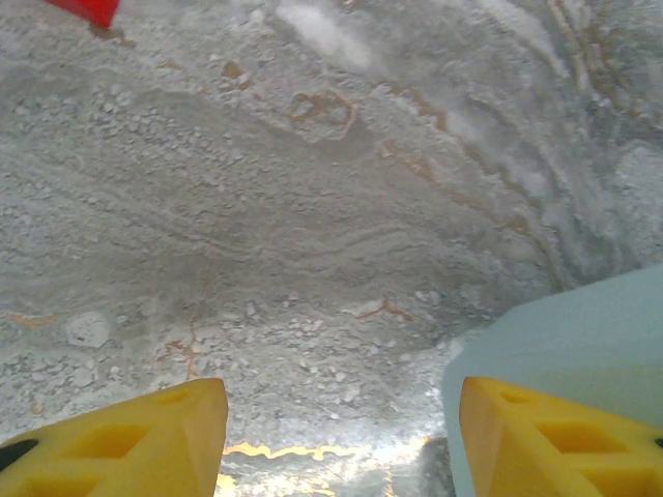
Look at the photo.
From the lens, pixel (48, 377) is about 110 millimeters away.
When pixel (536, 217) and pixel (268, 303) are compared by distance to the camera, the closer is pixel (268, 303).
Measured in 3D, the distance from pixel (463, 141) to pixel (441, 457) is 118 millimeters.
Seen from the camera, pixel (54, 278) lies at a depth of 109 millimeters.
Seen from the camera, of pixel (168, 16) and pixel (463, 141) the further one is pixel (463, 141).
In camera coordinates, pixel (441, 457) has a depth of 151 millimeters.
